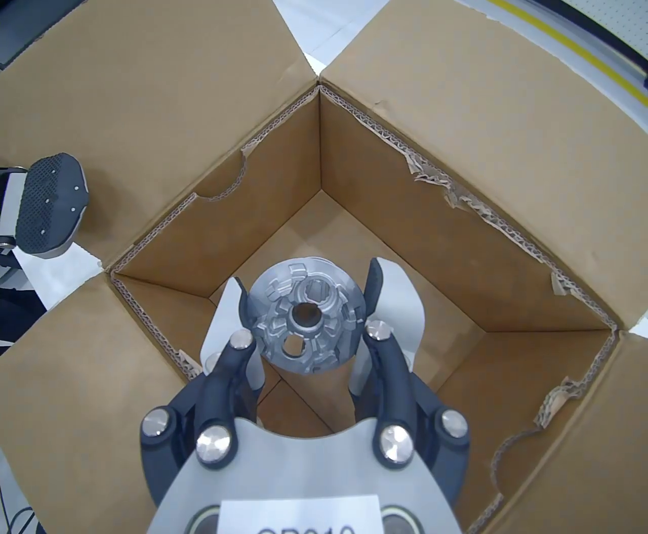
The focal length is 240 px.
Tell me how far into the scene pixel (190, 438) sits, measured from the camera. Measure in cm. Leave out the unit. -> 7.0
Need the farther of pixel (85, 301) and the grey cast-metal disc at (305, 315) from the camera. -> pixel (85, 301)
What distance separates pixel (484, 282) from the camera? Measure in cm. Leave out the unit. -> 23.1
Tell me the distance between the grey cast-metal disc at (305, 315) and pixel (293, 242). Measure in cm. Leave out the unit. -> 23.2
